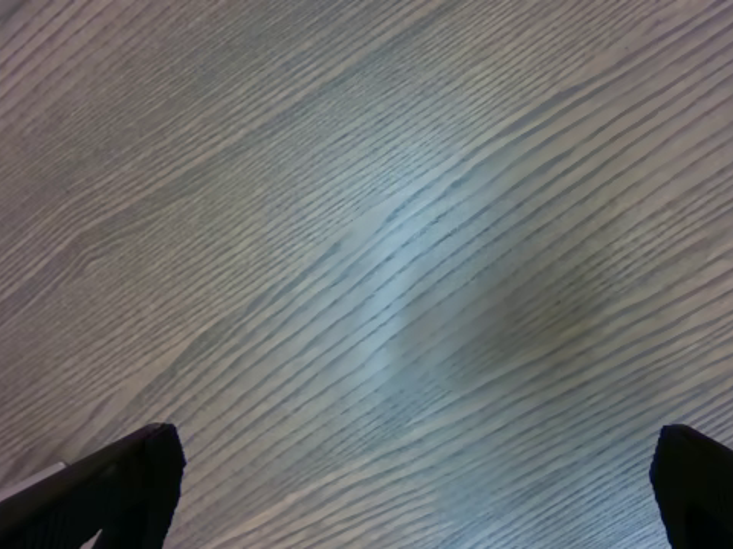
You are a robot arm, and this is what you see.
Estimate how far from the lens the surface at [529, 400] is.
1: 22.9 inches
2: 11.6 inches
2
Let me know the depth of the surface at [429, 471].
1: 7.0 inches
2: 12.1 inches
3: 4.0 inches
2
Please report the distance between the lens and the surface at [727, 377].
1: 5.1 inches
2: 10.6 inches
2
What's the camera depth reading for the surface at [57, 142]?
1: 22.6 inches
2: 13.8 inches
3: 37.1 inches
2
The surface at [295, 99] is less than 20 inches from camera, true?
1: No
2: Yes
2
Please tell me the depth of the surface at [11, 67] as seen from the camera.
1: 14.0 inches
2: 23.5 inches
1
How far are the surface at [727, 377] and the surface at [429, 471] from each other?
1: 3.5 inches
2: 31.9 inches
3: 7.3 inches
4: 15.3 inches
3
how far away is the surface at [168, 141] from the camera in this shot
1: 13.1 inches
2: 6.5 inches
1
